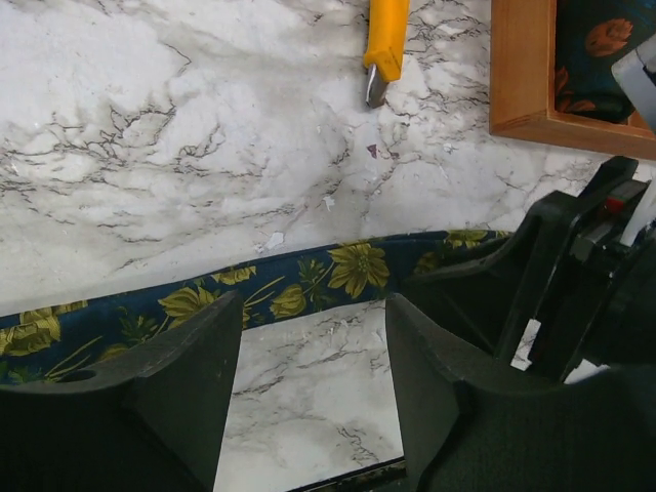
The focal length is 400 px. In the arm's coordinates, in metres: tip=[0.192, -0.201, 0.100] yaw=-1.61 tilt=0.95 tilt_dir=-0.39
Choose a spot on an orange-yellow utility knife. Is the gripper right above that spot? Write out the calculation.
Orange-yellow utility knife: pixel (387, 14)
Going straight down, the gripper lands at: (259, 285)
Gap right in the image ≈ 0.074 m
Gap up in the image ≈ 0.159 m
Image right, in the arm's axes = (cos(yaw), sin(yaw)) = (cos(-1.61), sin(-1.61)) = (-0.039, -0.999)
Image up, in the arm's axes = (-sin(yaw), cos(yaw)) = (0.999, -0.039)
Move = gap right × image right + gap up × image up = 0.074 × (-0.039, -0.999) + 0.159 × (0.999, -0.039) = (0.156, -0.080) m
Goal = tip + move = (0.192, -0.201) + (0.156, -0.080) = (0.348, -0.281) m
Length of the move = √(0.156² + (-0.080)²) = 0.175 m
Lined up (within 0.02 m)? 0.175 ≥ 0.02, so no
